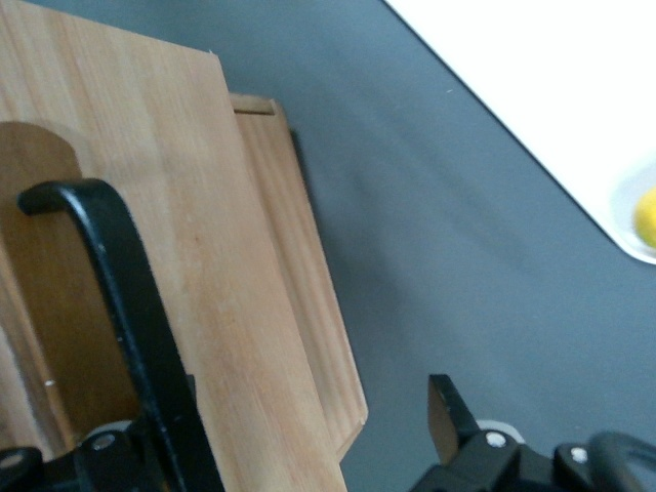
the handle or point x=201, y=341 in front:
the handle
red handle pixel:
no red handle visible
distance camera to point x=155, y=73:
17.7 centimetres
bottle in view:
NO
